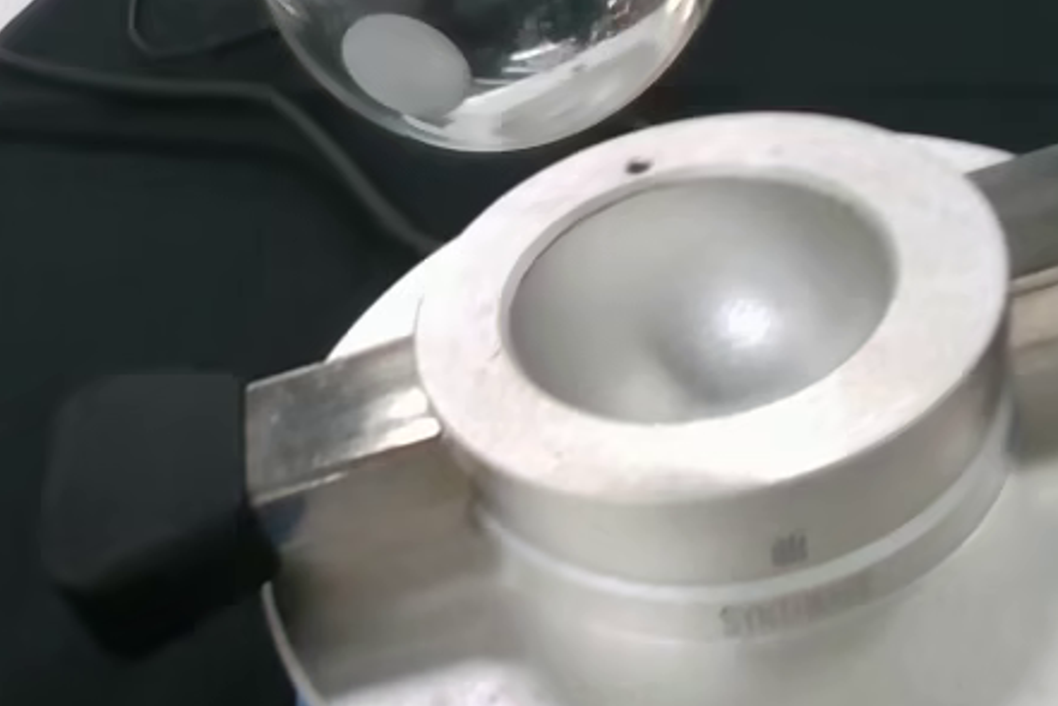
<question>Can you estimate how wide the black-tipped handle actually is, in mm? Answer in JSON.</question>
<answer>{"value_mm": 29}</answer>
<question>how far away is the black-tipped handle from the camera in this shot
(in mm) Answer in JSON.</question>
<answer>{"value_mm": 198}</answer>
